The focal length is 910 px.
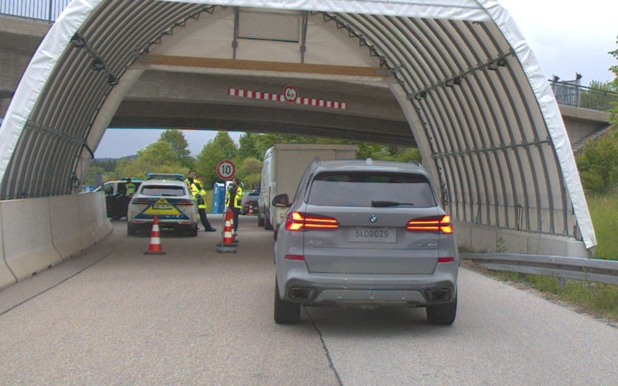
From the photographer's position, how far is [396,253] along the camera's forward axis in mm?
9072

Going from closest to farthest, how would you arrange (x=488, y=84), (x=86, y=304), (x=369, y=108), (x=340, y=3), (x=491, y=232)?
1. (x=86, y=304)
2. (x=340, y=3)
3. (x=488, y=84)
4. (x=491, y=232)
5. (x=369, y=108)

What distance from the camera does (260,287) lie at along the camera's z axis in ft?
44.1

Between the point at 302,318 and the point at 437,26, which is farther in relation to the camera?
the point at 437,26

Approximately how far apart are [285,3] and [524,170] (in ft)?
21.9

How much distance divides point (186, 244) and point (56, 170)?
3.42 meters

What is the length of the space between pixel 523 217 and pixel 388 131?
1138 inches

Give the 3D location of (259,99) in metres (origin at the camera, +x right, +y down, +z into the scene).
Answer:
(-2.05, -3.73, 38.68)

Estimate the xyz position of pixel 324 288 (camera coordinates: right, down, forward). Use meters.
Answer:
(0.16, 0.90, 9.10)

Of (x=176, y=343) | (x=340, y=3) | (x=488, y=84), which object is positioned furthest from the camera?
(x=488, y=84)

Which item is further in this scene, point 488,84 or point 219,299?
point 488,84

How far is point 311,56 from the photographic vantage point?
26.2 meters

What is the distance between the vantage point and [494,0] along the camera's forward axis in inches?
645

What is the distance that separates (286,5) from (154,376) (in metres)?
9.79

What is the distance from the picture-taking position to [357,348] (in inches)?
339

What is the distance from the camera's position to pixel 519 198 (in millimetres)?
20155

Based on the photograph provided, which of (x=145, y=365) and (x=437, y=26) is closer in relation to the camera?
(x=145, y=365)

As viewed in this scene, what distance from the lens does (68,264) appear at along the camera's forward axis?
17.2m

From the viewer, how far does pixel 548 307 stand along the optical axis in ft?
37.6

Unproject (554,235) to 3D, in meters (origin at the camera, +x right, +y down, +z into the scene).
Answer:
(4.82, 0.80, 17.58)

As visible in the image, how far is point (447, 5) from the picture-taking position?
53.5 feet

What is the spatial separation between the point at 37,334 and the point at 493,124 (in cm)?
1356

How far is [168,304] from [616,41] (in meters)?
19.6
